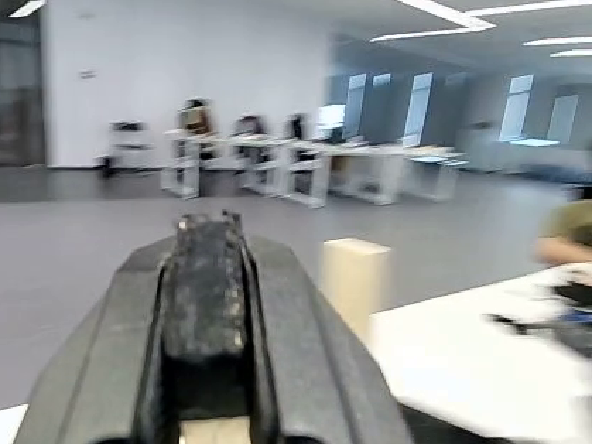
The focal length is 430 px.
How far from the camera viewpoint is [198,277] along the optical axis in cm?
7.0

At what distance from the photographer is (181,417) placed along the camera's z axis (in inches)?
2.58

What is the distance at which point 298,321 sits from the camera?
0.206ft

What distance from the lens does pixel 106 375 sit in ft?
0.178

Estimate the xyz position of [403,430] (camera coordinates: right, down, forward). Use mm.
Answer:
(14, 27, 57)

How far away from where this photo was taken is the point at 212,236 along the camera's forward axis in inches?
3.15

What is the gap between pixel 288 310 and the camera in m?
0.064

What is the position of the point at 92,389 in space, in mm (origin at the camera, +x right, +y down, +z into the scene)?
(-27, 22, 53)

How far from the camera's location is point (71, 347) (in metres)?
0.057

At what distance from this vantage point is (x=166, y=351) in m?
0.060

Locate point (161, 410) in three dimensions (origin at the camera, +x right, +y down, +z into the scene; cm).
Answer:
(-1.9, 2.6, 5.7)

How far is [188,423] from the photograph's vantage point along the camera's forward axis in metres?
0.067
